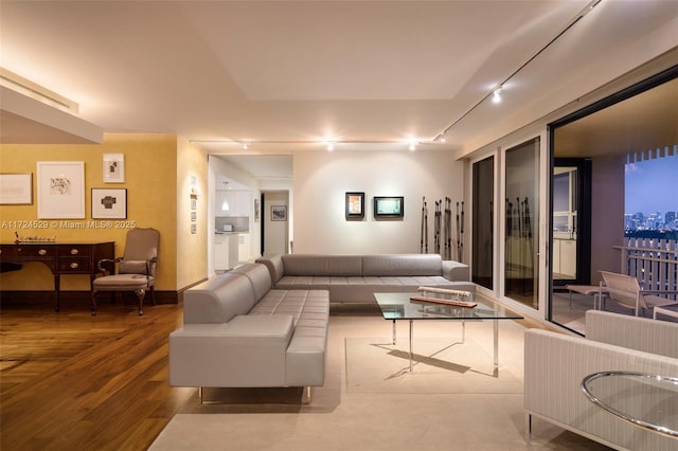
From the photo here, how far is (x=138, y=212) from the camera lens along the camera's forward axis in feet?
18.8

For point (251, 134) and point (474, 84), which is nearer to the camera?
point (474, 84)

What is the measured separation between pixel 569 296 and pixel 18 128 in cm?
758

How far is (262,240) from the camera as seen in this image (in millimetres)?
13297

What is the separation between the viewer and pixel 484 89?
386 cm

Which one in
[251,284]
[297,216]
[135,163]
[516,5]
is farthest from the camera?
[297,216]

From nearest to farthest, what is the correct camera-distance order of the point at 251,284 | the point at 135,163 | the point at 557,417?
the point at 557,417 → the point at 251,284 → the point at 135,163

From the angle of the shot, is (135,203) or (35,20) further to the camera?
(135,203)

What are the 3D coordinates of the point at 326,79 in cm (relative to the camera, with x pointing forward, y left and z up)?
(354, 12, 142)

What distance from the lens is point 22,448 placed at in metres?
2.04

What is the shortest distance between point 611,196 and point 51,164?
9.60 m

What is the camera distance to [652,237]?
556 cm

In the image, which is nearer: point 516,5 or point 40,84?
point 516,5

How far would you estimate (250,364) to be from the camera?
235 cm

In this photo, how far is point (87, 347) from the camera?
3.69 meters

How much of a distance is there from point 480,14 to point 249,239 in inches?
397

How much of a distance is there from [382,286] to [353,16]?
3352 millimetres

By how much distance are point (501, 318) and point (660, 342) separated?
0.96 metres

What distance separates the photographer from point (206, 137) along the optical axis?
19.8 feet

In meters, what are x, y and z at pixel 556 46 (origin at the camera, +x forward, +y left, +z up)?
(2.85, -1.71, 1.41)

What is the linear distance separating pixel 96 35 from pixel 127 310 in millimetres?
3830

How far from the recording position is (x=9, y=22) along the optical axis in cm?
257

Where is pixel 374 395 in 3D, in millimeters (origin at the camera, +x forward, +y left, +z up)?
(2609, -256, -1225)
